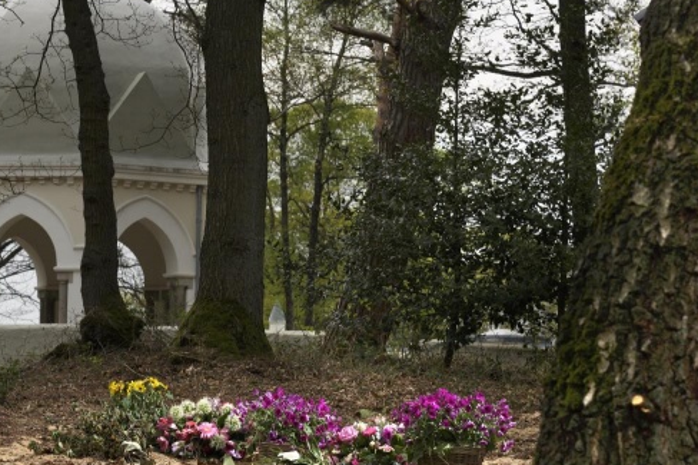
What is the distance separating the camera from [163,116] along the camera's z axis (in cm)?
2616

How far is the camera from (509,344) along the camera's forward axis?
58.7ft

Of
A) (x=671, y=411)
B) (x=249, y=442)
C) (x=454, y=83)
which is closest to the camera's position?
(x=671, y=411)

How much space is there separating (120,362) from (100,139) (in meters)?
3.30

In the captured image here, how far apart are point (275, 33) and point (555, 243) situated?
19100 mm

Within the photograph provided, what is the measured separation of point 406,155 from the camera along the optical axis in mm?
13757

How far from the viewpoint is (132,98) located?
86.5ft

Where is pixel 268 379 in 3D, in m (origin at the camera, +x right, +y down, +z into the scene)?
(-0.69, 1.26, 11.02)

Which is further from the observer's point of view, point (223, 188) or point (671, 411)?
point (223, 188)

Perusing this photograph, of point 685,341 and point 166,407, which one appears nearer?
point 685,341

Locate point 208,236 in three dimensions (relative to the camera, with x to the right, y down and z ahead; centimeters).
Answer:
(-139, 4, 1267)

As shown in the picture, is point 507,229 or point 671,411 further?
point 507,229

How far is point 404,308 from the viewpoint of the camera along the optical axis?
13325 millimetres

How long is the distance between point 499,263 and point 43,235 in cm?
1854

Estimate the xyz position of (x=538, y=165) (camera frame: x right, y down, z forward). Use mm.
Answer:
(1923, -685, 13246)

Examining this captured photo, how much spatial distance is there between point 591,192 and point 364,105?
65.0 feet

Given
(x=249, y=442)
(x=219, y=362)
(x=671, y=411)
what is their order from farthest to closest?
1. (x=219, y=362)
2. (x=249, y=442)
3. (x=671, y=411)

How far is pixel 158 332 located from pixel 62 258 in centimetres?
1245

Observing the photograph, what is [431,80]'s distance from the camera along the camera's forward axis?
15.4 metres

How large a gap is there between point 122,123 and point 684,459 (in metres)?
23.9

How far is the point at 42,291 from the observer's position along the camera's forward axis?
30.0m

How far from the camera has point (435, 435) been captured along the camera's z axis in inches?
286

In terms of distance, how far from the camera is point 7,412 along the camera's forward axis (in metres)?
9.52
